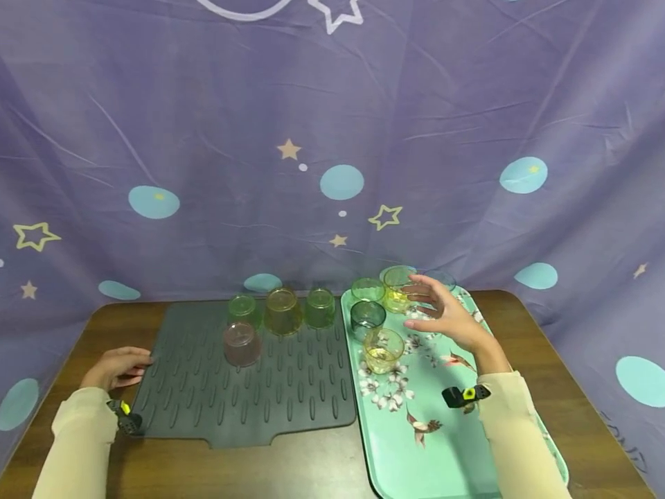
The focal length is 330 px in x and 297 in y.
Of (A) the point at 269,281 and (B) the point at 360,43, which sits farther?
(A) the point at 269,281

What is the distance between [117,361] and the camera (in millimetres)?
555

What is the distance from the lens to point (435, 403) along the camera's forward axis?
0.605 meters

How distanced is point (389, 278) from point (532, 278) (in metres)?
0.313

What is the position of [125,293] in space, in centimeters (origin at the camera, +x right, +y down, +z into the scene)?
(-46.0, 10.8, 71.3)

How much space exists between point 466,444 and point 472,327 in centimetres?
24.0

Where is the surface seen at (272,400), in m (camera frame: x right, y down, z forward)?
(-0.109, 0.304, 0.594)

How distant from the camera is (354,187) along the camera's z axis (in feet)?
1.804

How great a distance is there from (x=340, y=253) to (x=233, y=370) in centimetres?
32.9

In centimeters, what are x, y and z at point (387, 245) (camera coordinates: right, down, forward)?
(11.2, -0.9, 68.2)

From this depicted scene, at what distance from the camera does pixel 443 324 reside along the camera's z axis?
0.517 metres

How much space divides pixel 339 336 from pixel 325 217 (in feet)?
0.951

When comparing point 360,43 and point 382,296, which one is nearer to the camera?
point 360,43

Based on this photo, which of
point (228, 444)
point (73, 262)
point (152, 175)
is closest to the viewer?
point (152, 175)

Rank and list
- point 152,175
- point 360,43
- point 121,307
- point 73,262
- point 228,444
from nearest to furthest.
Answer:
point 360,43, point 152,175, point 228,444, point 73,262, point 121,307

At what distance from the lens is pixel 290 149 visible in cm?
50.1

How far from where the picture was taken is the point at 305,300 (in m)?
0.707

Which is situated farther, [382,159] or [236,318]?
[236,318]

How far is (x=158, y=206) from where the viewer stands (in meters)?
0.509

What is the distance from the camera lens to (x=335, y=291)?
0.785m

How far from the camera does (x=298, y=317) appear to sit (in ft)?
2.342

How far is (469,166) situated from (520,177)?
0.102 metres

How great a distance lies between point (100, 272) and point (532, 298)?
3.115ft
